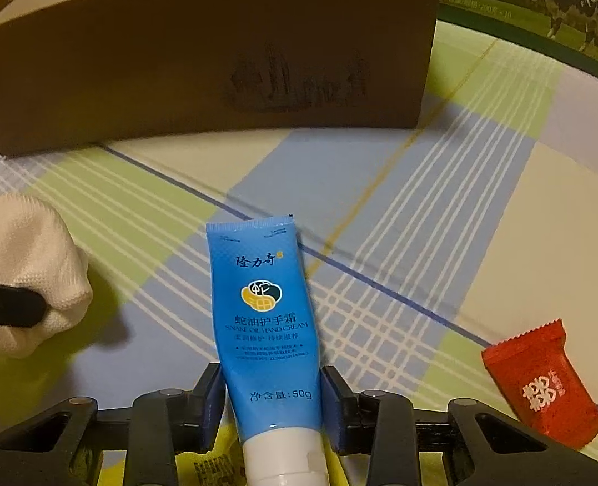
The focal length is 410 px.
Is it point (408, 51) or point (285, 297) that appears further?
point (408, 51)

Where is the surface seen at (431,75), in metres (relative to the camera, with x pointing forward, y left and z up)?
(0.316, -0.112, 0.142)

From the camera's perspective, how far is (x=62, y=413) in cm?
7.5

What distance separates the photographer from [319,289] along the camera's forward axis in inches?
8.06

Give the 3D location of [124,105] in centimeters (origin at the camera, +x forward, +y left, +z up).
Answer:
(25.7, 11.8, 9.6)

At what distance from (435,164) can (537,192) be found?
0.235ft

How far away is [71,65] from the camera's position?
0.22 metres

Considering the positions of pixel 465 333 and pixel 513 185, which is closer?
pixel 465 333

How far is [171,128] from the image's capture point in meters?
0.28

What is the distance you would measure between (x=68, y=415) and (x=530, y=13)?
0.47m

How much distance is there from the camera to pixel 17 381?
176 millimetres

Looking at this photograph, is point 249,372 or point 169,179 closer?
point 249,372

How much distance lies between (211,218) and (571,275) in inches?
8.38

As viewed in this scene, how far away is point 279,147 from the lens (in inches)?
10.52

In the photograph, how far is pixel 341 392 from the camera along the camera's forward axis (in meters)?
0.10

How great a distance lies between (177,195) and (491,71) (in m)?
0.29

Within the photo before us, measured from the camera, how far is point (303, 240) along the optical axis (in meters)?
0.22

